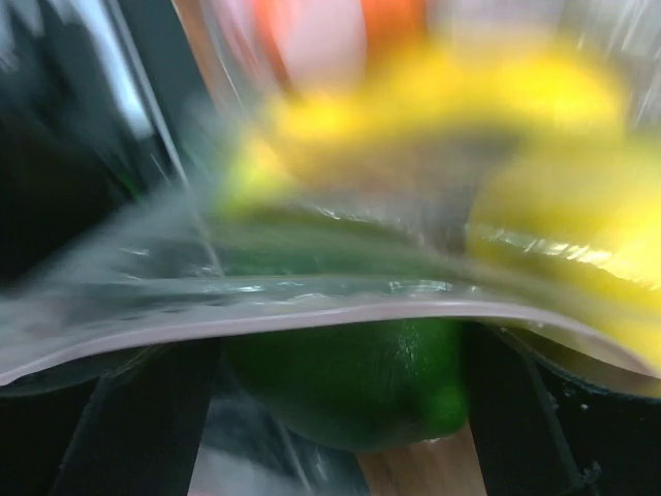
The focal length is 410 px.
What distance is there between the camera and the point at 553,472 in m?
0.077

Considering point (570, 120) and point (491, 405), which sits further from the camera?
point (570, 120)

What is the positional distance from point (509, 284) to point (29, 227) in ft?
0.544

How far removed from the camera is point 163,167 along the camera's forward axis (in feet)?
0.606

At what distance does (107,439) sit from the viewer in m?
0.075

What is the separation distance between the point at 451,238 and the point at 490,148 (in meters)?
0.040

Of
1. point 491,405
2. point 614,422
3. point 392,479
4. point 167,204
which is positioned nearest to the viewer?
point 614,422

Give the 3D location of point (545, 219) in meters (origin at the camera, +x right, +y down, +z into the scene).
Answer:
(0.080, -0.013, 0.156)

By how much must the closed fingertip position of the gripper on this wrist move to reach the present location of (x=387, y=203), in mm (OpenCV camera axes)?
(21, -39, 16)

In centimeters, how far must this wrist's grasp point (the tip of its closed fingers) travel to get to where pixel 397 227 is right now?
4.0

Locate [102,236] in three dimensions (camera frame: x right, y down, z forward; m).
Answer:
(-0.092, -0.007, 0.157)

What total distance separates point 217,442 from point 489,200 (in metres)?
0.147

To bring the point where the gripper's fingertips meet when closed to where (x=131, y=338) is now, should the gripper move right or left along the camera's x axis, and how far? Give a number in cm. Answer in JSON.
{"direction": "left", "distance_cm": 4.7}

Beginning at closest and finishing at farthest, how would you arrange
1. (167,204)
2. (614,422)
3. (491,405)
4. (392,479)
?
1. (614,422)
2. (491,405)
3. (392,479)
4. (167,204)

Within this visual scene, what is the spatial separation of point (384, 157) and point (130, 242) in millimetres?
110

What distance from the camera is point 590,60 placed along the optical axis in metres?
0.165

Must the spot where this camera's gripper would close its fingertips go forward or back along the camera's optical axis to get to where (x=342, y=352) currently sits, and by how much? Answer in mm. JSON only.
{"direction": "back", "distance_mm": 33}

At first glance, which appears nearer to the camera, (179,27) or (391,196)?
(391,196)

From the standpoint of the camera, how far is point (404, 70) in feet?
0.570

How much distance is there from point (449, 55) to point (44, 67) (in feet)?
0.633

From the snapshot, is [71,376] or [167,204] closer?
[71,376]

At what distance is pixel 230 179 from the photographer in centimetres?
17.8

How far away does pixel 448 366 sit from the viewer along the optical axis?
0.381 ft

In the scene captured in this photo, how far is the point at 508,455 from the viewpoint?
0.096 metres

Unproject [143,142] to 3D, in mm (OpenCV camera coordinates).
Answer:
(-91, -52, 187)

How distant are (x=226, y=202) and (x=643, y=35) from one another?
0.610 feet

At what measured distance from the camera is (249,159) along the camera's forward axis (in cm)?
17.9
